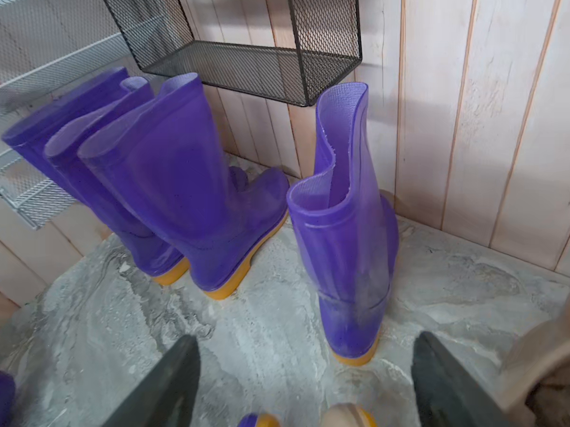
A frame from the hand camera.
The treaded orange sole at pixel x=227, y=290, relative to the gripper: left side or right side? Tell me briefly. From what I can see, left.
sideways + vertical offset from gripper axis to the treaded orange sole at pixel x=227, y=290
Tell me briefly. It's 12.2 cm to the left and 26.6 cm down.
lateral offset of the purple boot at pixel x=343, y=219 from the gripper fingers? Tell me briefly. 2.0 cm to the right, more or less.
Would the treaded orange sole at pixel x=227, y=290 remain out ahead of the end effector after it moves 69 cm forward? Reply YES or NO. NO.
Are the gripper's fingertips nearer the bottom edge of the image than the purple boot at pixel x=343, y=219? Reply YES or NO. YES.
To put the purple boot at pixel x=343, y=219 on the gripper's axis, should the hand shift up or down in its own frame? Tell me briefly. Move down.
